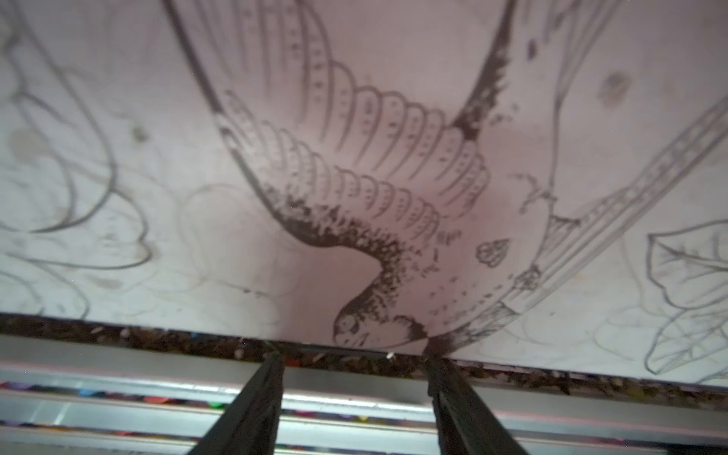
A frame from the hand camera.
Where do I need to move, side to side and up and down, to be pointing at the metal rail at column 118, row 378? Report lengths in cm.
Move the gripper 8.5 cm left and 0.1 cm down.
What is the distance that the fingertips are from the printed bird at column 374, row 243? Report lengths in cm.
Around 5.5 cm to the printed bird at column 374, row 243.
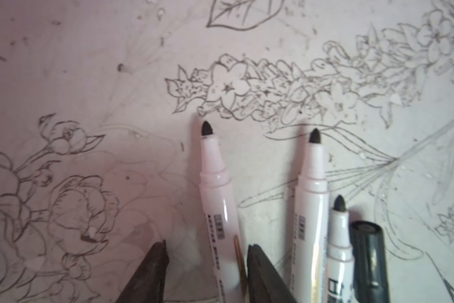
Where do I need to move, side to side and up and down, to be pointing at the black cap at column 369, row 265? Report lengths in cm.
Move the gripper 7.6 cm right and 0.8 cm down.
